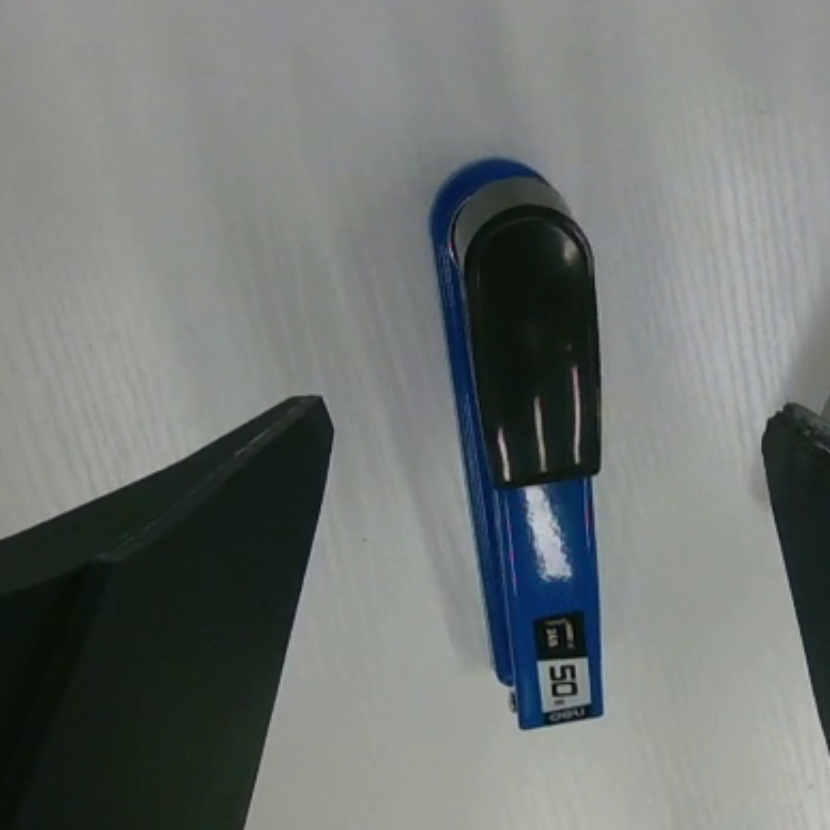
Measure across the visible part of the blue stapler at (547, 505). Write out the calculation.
Actual size ≈ 15.0 cm
Endpoints: (499, 161), (578, 720)
Apparent size = √((578 - 499)² + (720 - 161)²) = 565 px
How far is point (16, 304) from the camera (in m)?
0.216
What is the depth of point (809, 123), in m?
0.241
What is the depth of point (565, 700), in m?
0.216
